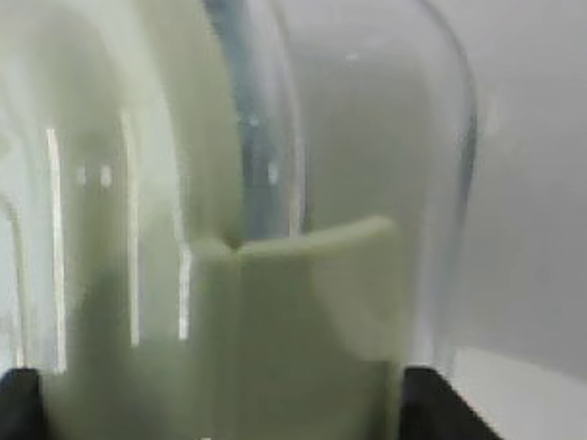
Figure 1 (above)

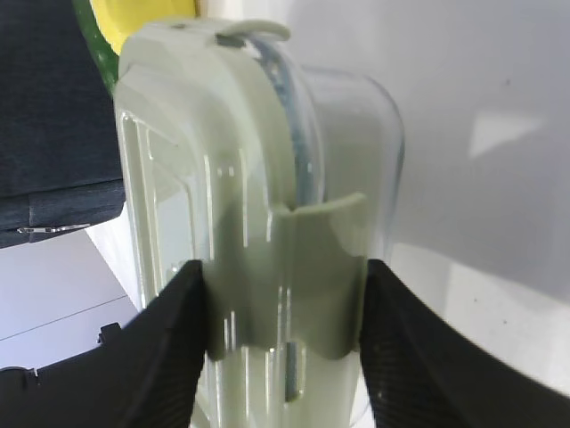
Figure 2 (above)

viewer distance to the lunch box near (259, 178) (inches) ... 3
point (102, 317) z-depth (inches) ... 65
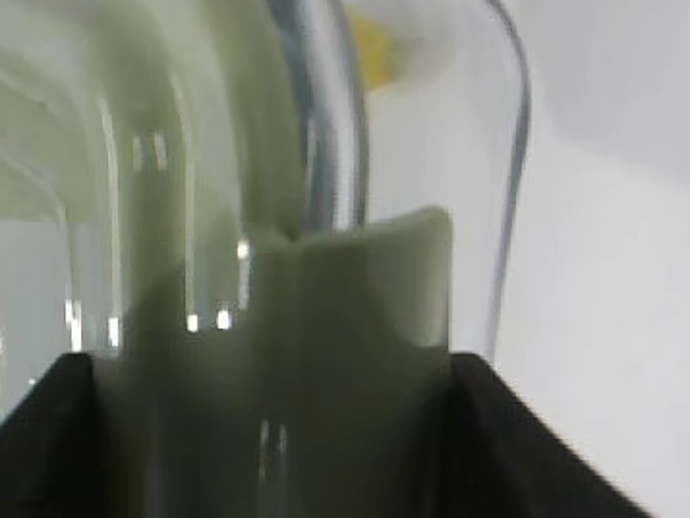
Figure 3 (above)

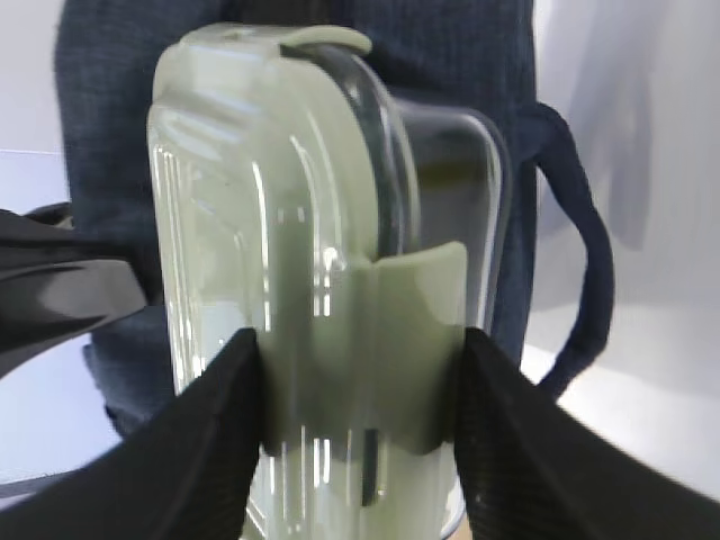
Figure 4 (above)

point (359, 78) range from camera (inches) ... 3
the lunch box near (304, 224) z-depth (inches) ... 3
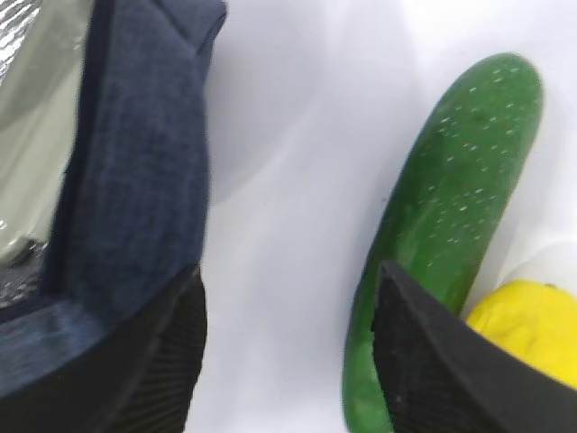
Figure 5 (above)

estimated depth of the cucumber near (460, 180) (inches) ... 7
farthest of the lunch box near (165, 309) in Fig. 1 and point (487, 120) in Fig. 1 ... point (487, 120) in Fig. 1
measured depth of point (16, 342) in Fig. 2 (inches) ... 59
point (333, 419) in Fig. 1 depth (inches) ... 4
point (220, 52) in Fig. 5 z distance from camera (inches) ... 11
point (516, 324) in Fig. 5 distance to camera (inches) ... 6
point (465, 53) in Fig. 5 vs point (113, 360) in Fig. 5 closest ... point (113, 360) in Fig. 5
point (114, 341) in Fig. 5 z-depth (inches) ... 3
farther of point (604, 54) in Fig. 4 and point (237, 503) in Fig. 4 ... point (604, 54) in Fig. 4
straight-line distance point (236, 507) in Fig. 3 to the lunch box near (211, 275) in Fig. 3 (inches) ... 1
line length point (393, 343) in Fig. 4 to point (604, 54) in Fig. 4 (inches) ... 10
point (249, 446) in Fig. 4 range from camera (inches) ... 4
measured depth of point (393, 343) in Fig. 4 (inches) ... 3
